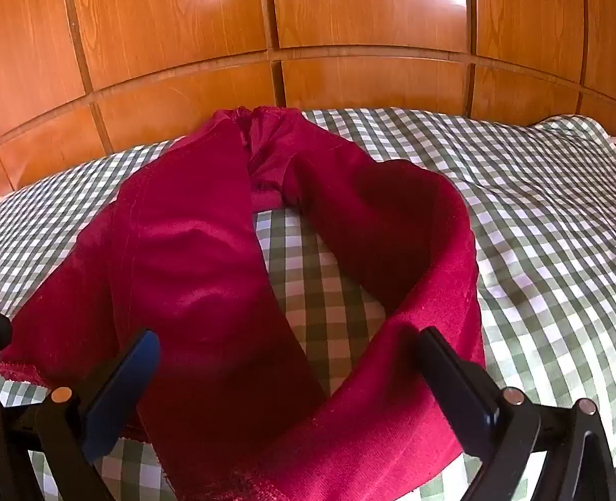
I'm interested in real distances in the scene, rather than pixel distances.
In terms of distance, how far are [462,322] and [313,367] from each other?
9.8 cm

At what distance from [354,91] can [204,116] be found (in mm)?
290

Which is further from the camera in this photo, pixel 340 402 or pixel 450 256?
pixel 450 256

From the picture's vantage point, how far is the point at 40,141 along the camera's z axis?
0.49 m

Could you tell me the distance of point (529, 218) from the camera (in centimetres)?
27.5

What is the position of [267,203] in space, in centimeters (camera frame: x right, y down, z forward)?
(-4.1, -4.9, 31.7)

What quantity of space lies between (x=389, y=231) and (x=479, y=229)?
0.384 feet

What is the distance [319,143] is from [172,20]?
375 millimetres

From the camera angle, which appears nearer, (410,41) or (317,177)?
(317,177)

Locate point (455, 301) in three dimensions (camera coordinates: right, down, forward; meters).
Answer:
(0.074, 0.025, 0.140)

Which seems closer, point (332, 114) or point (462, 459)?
point (462, 459)

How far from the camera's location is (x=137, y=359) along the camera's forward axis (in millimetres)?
87

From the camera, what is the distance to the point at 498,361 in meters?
0.17

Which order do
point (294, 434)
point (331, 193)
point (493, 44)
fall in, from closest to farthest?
point (294, 434) → point (331, 193) → point (493, 44)

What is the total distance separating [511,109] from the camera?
1.744 ft

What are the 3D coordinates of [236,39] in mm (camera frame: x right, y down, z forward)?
(-120, -371, 438)

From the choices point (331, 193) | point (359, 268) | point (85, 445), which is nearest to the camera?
point (85, 445)

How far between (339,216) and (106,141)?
1.875ft

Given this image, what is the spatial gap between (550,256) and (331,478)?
0.28m

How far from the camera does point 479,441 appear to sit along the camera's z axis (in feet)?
0.21

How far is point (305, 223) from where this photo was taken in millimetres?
297

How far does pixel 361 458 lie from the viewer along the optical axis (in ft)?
0.29

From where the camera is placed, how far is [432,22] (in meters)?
0.42
